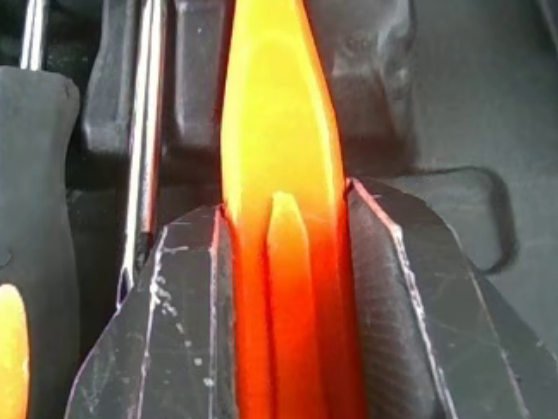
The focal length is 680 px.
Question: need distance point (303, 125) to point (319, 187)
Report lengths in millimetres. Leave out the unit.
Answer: 11

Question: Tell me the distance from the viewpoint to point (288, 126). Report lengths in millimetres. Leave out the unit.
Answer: 99

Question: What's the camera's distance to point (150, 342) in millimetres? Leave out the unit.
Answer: 66

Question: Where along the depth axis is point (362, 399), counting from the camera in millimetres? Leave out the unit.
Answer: 84

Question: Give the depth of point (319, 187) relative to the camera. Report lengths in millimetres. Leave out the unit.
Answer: 94

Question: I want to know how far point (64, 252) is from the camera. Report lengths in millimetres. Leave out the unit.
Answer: 101

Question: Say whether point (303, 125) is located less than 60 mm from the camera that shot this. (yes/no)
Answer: no

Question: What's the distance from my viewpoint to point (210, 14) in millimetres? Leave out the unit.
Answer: 115

